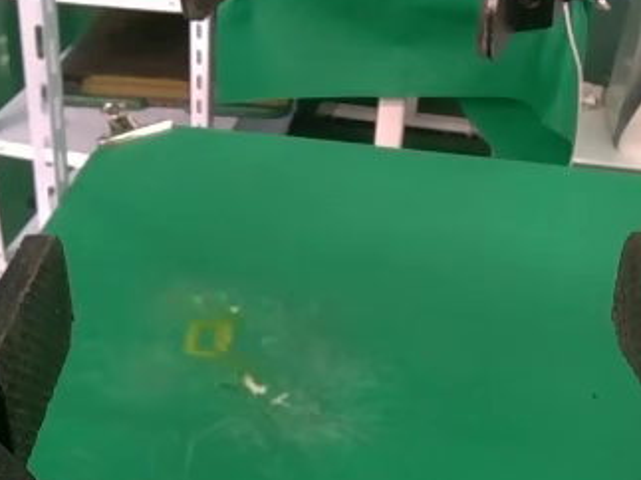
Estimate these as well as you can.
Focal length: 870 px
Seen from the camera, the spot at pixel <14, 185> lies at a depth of 192.6cm.
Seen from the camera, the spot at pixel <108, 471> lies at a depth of 48.6cm.
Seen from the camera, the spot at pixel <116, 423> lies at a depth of 51.3cm.
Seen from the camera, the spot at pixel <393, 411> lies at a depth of 54.1cm.
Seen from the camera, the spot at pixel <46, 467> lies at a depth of 48.4cm.
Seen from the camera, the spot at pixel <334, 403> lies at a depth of 54.0cm.
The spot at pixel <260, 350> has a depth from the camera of 57.3cm.
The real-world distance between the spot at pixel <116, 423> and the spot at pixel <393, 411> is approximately 16.9cm.
